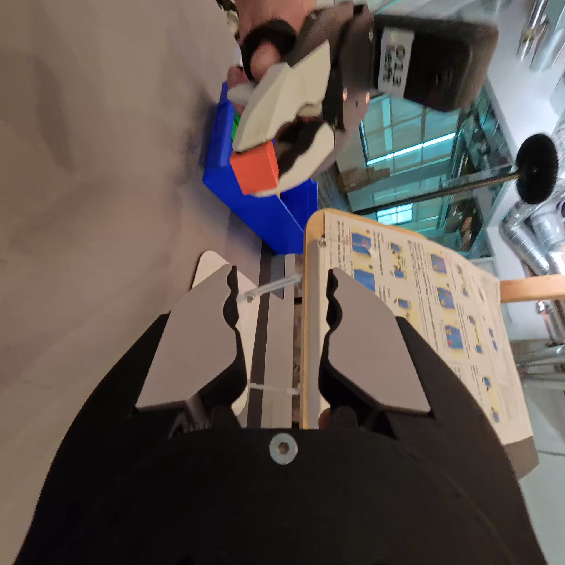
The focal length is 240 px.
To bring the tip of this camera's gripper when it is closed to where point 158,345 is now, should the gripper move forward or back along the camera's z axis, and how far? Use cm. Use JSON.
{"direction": "back", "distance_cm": 6.7}

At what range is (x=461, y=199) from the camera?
4.52 meters

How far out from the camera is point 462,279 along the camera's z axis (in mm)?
393

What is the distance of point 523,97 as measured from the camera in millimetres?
2677

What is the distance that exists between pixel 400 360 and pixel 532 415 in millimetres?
4849

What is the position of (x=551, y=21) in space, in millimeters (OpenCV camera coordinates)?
(2643, -2562, 2326)

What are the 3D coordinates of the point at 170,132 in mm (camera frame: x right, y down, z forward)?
(-154, -207, 326)

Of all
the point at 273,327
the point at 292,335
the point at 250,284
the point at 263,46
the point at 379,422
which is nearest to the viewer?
the point at 379,422

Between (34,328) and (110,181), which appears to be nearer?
(34,328)

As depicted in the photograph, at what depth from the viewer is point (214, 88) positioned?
0.43 metres

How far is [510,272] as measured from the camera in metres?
3.25

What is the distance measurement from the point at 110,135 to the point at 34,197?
108 millimetres

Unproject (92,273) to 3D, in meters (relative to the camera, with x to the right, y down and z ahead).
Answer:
(-0.175, -0.008, 0.219)

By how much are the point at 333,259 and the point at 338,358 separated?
246 millimetres

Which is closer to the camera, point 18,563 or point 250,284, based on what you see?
point 18,563

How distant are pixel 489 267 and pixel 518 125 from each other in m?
1.77

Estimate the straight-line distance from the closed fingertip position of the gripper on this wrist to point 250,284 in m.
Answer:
0.32

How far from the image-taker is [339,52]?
0.533ft

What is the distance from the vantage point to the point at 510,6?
10.254 ft

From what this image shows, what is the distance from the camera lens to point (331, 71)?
0.17 meters

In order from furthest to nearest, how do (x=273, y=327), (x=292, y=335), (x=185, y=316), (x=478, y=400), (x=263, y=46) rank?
(x=292, y=335) → (x=273, y=327) → (x=478, y=400) → (x=263, y=46) → (x=185, y=316)

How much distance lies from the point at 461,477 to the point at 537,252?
4032mm

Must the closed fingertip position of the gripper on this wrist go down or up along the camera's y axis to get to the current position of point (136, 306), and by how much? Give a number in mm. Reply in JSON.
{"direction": "down", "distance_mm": 33}

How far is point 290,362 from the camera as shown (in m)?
0.57

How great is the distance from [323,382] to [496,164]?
5.43m

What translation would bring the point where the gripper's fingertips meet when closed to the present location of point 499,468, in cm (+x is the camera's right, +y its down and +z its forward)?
(4.6, 4.8, -9.4)

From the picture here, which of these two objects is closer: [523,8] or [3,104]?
[3,104]
